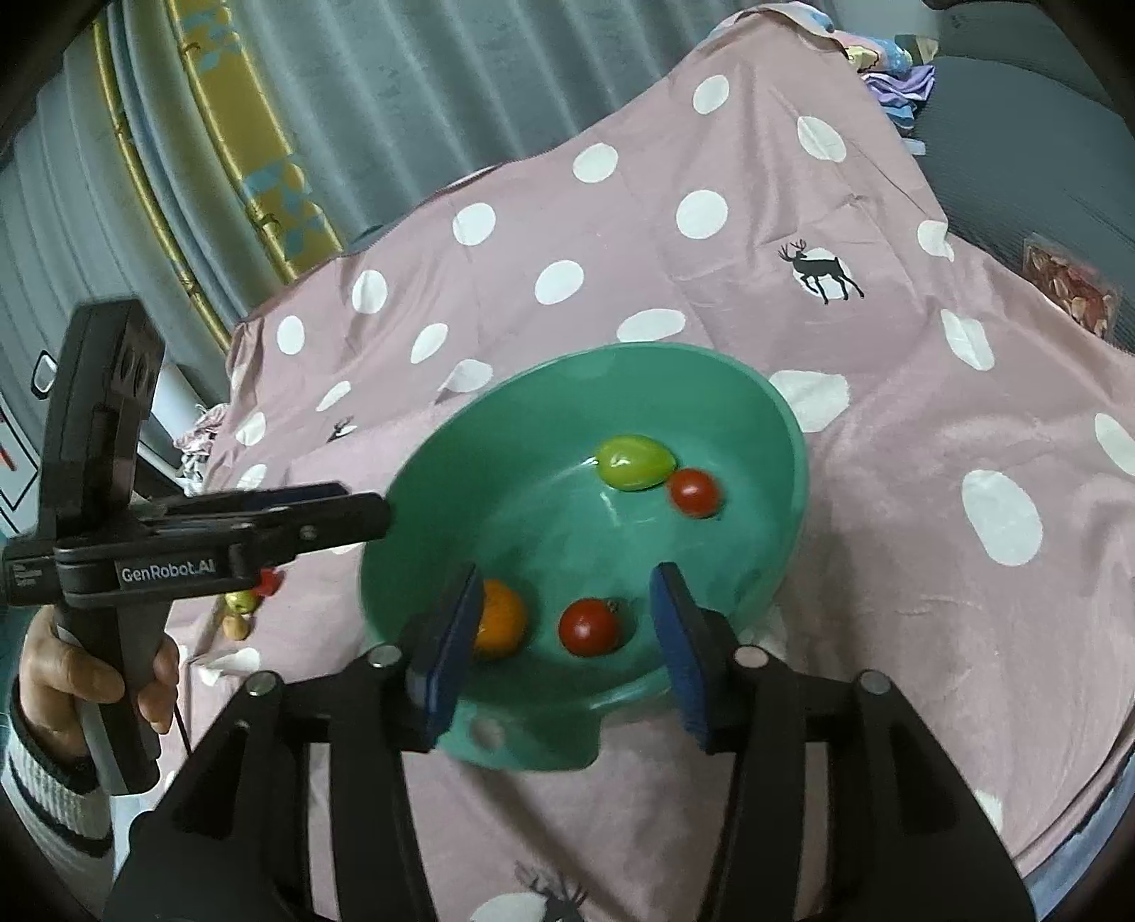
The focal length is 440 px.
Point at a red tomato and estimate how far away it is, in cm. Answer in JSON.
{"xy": [589, 628], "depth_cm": 18.5}
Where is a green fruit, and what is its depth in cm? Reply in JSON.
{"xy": [632, 462], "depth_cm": 25.1}
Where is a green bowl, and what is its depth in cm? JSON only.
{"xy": [506, 491], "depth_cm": 28.2}
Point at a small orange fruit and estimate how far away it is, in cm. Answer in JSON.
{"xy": [502, 625], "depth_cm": 19.6}
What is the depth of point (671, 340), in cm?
37.3
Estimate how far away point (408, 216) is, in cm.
58.3
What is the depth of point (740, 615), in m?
0.108
